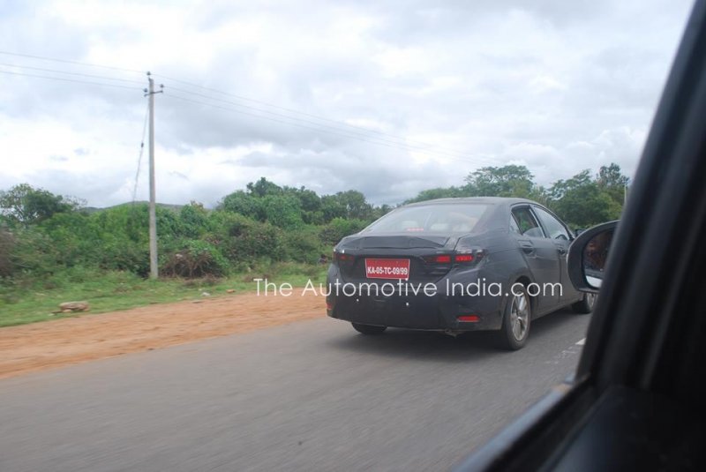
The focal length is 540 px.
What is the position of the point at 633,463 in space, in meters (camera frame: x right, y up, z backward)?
(0.65, -0.53, -1.25)

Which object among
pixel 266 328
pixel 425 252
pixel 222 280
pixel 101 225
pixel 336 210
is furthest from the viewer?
pixel 336 210

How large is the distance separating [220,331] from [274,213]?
27.6m

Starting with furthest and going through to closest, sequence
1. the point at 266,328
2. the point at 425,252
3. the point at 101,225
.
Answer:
1. the point at 101,225
2. the point at 266,328
3. the point at 425,252

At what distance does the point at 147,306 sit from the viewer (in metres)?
10.6

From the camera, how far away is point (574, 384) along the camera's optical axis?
4.97 feet

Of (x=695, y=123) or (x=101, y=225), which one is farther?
(x=101, y=225)

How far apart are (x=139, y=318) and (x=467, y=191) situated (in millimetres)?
40314

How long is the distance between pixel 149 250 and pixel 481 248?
50.7ft

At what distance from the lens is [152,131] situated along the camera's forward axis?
18.2 meters

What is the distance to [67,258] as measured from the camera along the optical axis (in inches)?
624

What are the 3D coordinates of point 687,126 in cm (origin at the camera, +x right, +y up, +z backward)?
(81, 27, -131)

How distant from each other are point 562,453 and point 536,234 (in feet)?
17.9

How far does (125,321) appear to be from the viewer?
28.6ft

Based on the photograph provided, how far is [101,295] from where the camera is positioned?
12.2 metres

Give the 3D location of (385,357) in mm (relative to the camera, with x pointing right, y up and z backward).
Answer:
(328, -1241, -5496)

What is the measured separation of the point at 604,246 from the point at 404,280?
263cm

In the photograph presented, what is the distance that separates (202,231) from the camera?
23750 mm

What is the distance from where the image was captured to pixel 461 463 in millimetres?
1267

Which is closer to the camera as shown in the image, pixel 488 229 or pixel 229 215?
pixel 488 229

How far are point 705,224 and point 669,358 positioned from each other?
0.36 m

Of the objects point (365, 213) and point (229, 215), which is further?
point (365, 213)

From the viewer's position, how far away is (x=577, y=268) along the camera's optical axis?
278 cm
